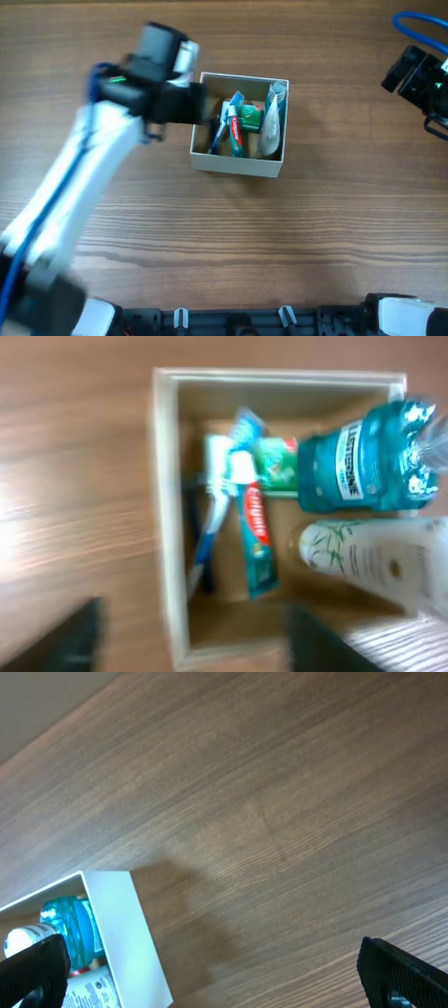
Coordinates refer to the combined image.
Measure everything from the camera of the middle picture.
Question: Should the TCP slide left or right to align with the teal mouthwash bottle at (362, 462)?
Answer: Right.

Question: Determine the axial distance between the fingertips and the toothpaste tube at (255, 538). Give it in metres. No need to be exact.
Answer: 0.17 metres.

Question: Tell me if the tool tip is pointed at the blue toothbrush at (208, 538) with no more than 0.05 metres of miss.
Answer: No.

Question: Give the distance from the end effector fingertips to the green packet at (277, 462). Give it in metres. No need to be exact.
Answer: 0.22 metres.

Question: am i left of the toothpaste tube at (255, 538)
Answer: Yes.

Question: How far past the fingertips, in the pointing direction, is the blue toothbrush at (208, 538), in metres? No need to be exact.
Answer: 0.18 metres.

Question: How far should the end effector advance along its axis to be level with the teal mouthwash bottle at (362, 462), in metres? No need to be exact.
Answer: 0.14 metres.

